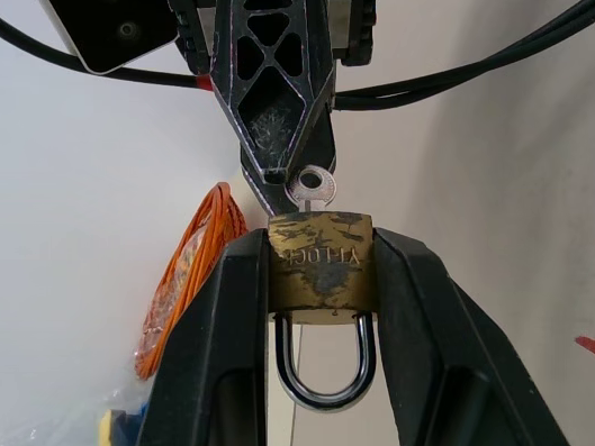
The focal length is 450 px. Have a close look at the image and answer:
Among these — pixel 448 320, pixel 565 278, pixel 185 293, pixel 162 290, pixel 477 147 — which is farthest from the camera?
pixel 162 290

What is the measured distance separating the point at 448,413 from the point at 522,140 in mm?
193

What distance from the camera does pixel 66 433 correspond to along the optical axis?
18.92 inches

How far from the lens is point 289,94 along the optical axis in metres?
0.10

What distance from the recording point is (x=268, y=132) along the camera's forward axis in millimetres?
103

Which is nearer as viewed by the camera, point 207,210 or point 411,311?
point 411,311

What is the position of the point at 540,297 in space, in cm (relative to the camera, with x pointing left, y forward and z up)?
(-9.6, 18.0, -3.0)

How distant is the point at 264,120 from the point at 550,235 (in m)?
0.14

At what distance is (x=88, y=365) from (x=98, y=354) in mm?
20

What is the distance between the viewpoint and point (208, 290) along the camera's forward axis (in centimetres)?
7.5

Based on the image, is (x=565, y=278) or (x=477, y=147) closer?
(x=565, y=278)

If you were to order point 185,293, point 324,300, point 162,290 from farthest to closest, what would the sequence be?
point 162,290
point 185,293
point 324,300

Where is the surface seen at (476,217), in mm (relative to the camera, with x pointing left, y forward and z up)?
(-91, 230, 3)

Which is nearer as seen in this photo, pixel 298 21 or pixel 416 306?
pixel 416 306

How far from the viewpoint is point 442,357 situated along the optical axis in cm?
6.2

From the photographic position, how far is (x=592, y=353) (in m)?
0.15

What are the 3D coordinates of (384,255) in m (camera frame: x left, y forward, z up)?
(-0.017, 0.090, -0.007)

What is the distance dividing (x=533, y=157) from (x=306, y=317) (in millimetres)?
169

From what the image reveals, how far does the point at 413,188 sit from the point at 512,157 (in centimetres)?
7.8

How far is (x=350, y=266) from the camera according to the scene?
0.300 ft

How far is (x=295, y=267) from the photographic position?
0.09 m

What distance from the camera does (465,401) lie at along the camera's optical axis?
0.06 metres

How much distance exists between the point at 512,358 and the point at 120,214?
0.71 meters
